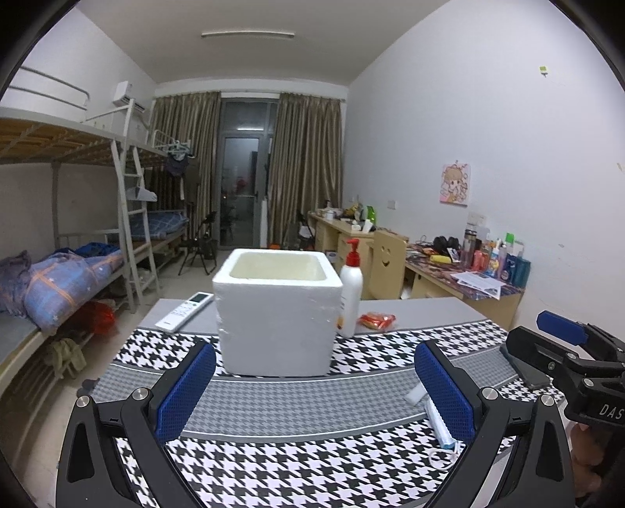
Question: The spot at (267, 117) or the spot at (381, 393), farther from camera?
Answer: the spot at (267, 117)

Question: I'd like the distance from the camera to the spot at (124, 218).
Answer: 4.3 feet

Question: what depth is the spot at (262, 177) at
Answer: 12.2 feet

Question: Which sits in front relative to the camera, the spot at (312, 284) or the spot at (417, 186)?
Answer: the spot at (312, 284)

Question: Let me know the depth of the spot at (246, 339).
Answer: 1.1 feet

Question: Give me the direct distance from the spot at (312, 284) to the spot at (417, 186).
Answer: 6.5 feet

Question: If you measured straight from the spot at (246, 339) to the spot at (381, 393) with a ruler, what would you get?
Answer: 0.7 feet

